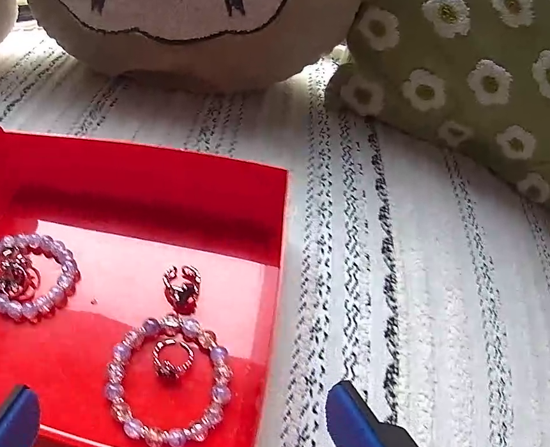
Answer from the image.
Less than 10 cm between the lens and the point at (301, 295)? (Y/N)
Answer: N
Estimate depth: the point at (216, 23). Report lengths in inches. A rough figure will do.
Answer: 12 in
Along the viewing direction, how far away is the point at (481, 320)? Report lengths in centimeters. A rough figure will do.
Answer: 27 cm
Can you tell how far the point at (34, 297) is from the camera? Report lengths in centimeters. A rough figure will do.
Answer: 20 cm
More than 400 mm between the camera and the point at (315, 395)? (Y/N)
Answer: N
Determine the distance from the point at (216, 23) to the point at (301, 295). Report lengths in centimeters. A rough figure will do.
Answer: 23 cm
